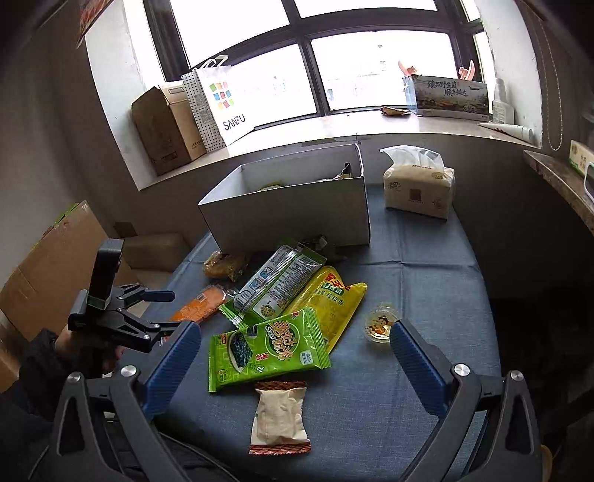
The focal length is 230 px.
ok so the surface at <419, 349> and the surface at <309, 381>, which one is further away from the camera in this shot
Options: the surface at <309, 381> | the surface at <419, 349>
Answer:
the surface at <309, 381>
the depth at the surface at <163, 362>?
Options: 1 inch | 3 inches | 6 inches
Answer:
3 inches
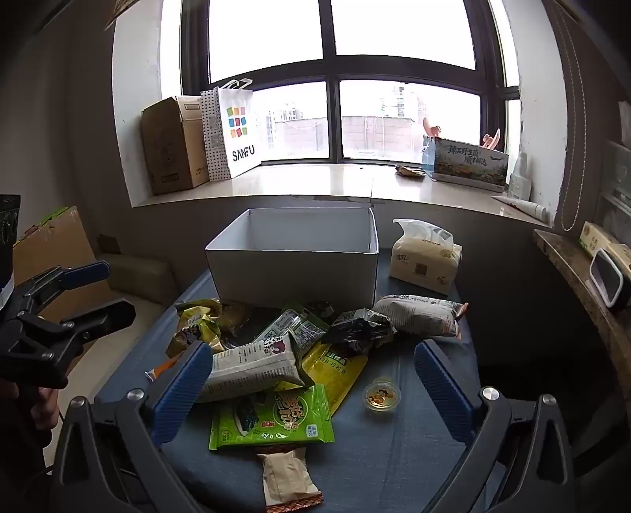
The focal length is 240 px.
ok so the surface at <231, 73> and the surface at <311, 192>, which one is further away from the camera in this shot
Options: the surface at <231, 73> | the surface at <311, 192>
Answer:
the surface at <231, 73>
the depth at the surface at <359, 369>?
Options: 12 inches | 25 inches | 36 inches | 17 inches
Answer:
12 inches
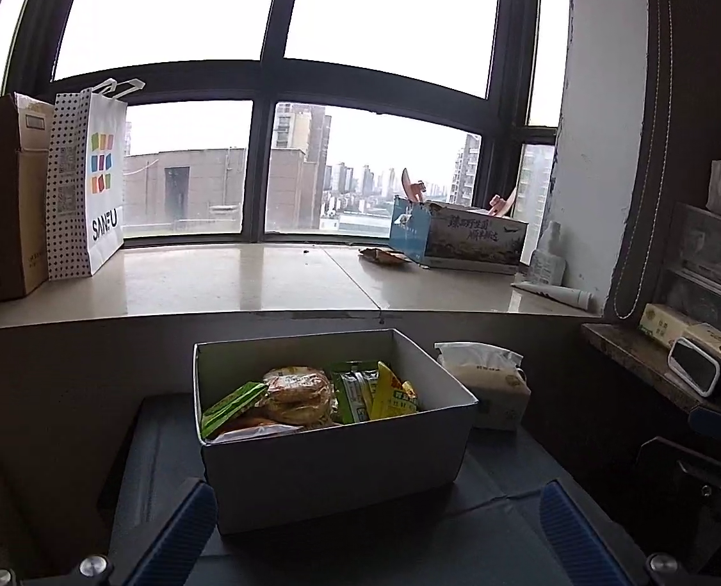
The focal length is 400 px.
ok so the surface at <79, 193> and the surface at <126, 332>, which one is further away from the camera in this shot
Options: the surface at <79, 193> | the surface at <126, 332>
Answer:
the surface at <79, 193>
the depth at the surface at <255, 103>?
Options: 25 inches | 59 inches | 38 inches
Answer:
38 inches
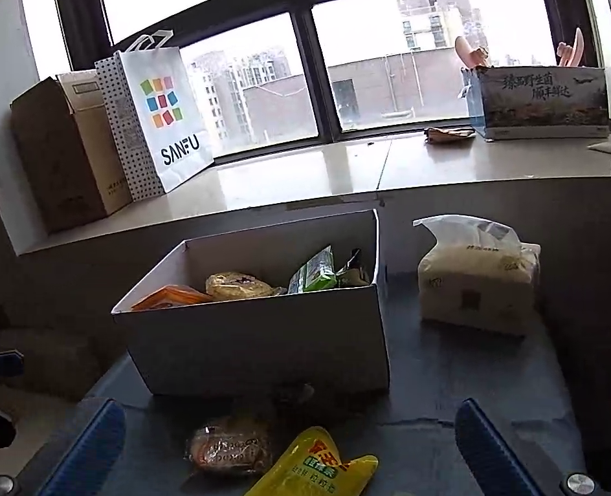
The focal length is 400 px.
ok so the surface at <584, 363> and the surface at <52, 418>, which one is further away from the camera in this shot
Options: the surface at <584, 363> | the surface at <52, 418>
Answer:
the surface at <52, 418>
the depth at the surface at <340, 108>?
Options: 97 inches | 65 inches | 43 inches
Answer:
43 inches
